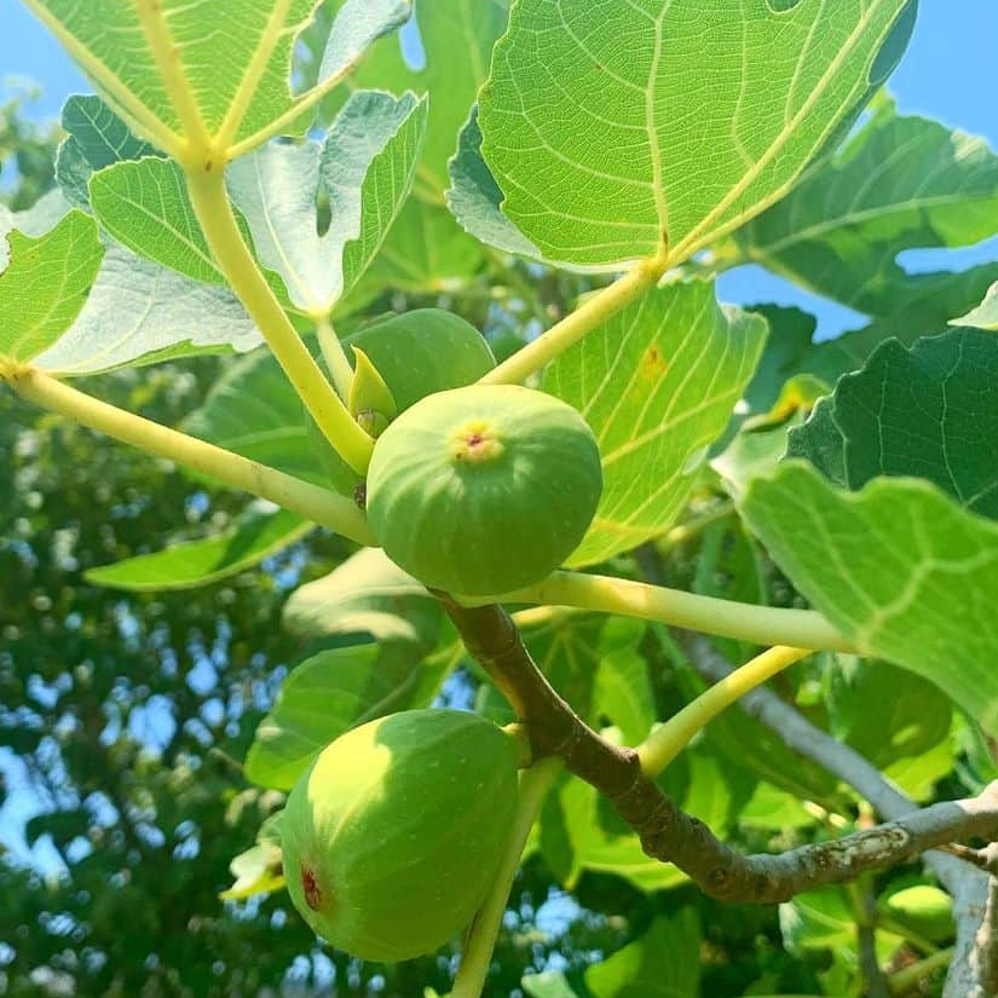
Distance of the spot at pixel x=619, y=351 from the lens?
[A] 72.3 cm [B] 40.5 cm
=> B
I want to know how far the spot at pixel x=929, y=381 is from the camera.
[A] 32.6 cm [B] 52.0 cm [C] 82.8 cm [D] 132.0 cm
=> A
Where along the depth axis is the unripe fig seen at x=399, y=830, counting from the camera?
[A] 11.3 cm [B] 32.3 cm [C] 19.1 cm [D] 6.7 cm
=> B
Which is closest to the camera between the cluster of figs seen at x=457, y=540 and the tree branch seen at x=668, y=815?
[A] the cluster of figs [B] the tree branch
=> A
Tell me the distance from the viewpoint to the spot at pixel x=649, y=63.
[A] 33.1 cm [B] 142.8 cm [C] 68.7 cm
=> A
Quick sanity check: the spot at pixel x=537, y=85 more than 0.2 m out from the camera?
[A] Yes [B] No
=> A
